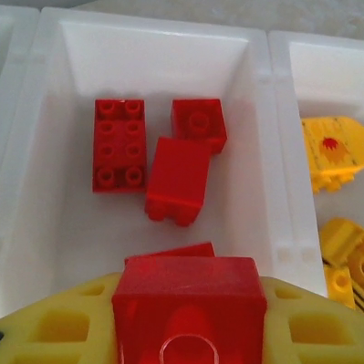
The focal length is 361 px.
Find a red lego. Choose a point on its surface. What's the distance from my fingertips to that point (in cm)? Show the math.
Where the fingertips would meet: at (189, 296), depth: about 9.4 cm
Red lego: at (188, 288), depth: about 6.9 cm
Forward = object depth - fingertip depth = 6.9 - 9.4 = -2.5 cm
Right of the fingertips: about 0.0 cm
Down from the fingertips: about -1.1 cm
Distance = sqrt(forward^2 + right^2 + down^2) = sqrt((-2.5)^2 + 0.0^2 + (-1.1)^2) = 2.7 cm
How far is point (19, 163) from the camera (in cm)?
14.7
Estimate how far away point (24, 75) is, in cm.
16.6
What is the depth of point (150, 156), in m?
0.235
